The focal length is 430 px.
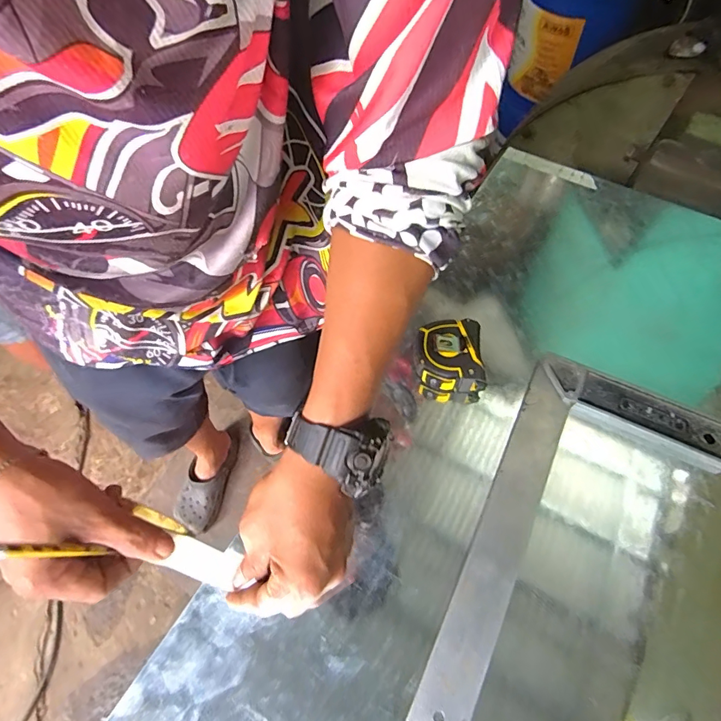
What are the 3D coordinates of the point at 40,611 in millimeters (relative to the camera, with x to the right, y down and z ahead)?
(-797, 626, 1068)

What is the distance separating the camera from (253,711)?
0.338 m

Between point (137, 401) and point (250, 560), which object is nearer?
point (250, 560)

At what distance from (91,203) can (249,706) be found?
383 millimetres

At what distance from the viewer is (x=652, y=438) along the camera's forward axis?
415 mm

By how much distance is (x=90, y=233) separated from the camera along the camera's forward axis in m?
0.279

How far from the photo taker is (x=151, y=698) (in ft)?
1.120

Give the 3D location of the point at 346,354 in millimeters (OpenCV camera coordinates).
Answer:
(-10, -4, 287)

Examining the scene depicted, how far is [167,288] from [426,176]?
27.6 centimetres

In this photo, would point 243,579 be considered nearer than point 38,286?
Yes

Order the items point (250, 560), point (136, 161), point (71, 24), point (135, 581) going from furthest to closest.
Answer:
point (135, 581) → point (250, 560) → point (136, 161) → point (71, 24)

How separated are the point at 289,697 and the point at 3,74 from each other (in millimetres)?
432

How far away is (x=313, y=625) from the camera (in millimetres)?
357

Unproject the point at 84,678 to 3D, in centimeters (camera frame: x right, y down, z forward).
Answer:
(-66.0, 76.2, 102.6)

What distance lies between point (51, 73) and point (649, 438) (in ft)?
1.671

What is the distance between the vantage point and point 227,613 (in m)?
0.365

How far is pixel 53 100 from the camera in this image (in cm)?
19.2

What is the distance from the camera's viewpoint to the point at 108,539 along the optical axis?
303 mm

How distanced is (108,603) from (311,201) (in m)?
1.155

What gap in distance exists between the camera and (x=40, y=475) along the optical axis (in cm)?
28.5

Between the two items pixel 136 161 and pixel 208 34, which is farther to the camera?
pixel 136 161

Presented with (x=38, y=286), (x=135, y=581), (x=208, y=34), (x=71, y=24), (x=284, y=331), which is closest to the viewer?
(x=71, y=24)
